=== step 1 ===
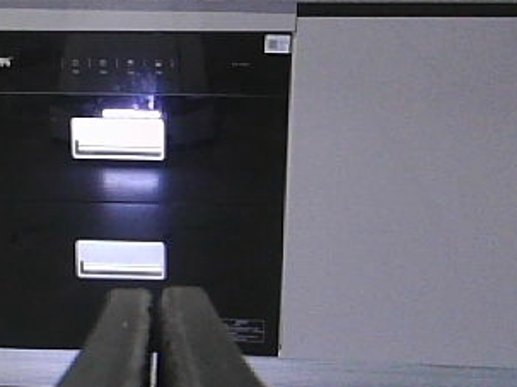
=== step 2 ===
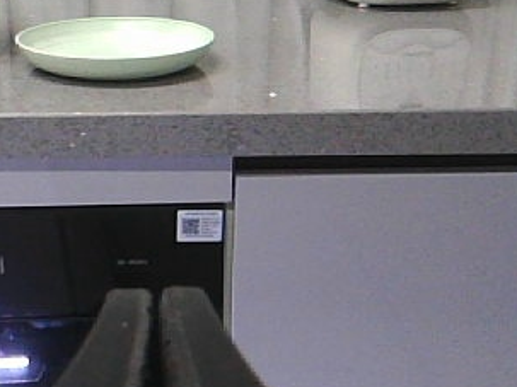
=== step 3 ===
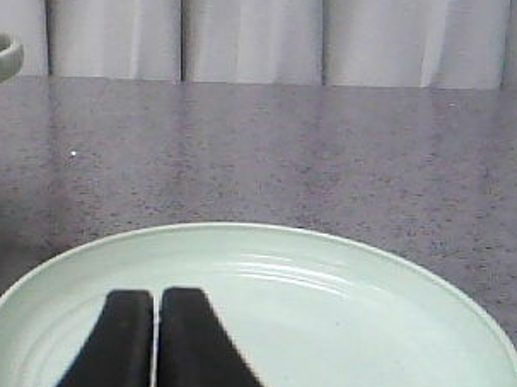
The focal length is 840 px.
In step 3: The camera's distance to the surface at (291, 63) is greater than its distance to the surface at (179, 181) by 0.23 m.
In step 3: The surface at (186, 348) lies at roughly 0.10 m from the camera.
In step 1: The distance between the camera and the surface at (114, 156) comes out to 1.46 m.
